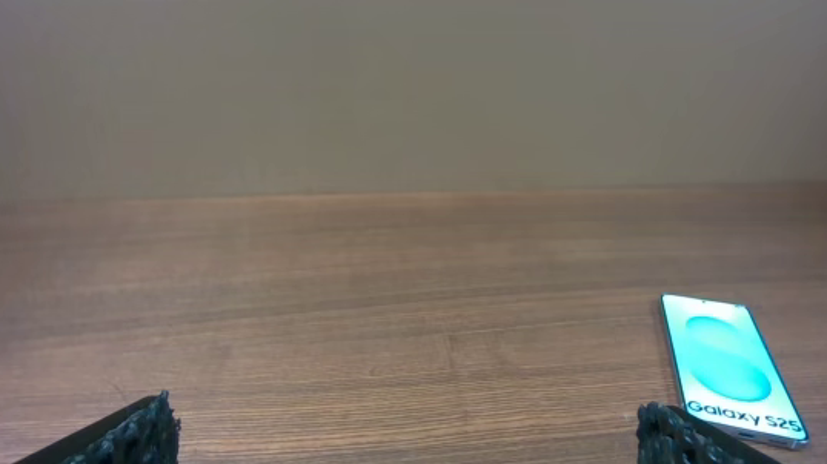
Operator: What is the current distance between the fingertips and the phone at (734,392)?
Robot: It measures 32.2 cm.
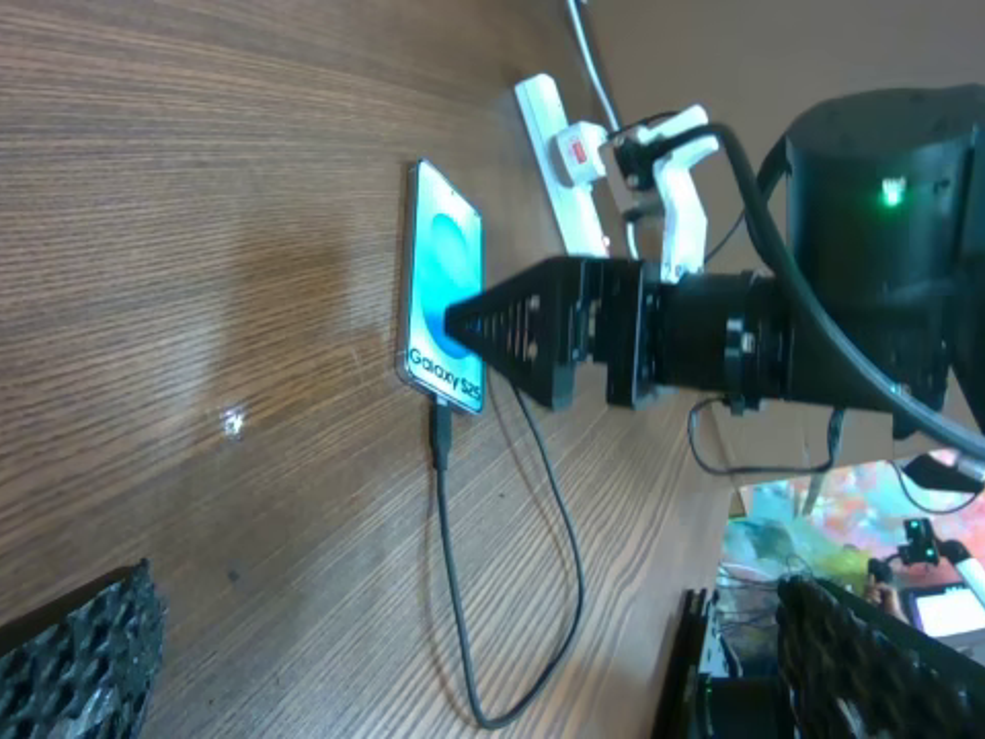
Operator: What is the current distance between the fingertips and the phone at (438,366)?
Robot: It measures 26.8 cm.
